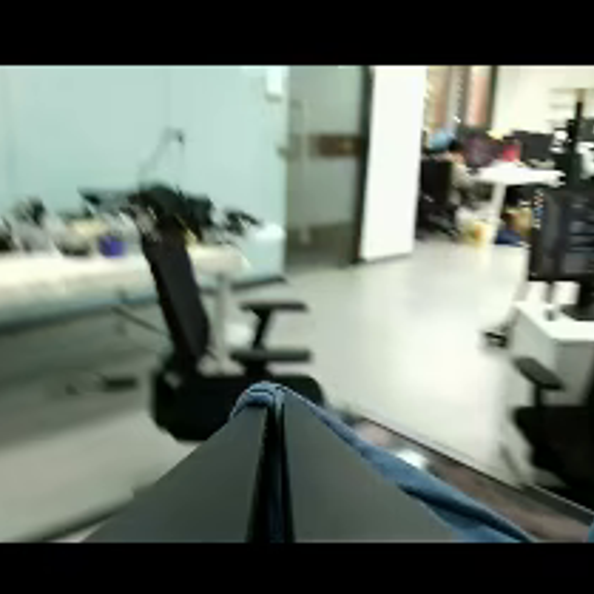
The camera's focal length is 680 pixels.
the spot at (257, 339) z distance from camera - 2.23 m
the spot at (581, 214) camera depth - 2.18 m
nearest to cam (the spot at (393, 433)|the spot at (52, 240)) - the spot at (393, 433)
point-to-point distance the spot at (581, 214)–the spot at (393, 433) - 1.10 m
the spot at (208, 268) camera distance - 2.85 m
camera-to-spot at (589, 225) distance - 2.18 m
